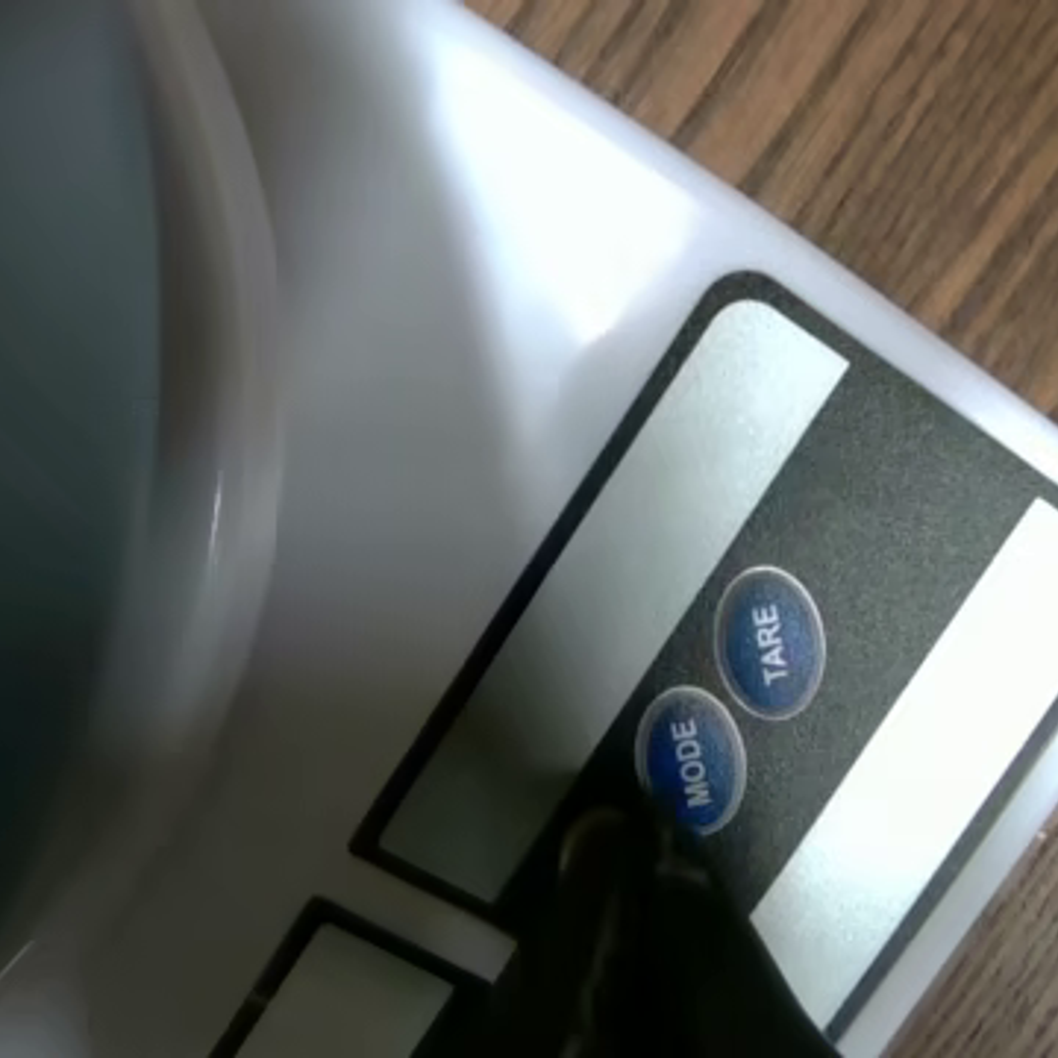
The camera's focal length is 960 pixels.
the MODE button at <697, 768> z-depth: 0.10 meters
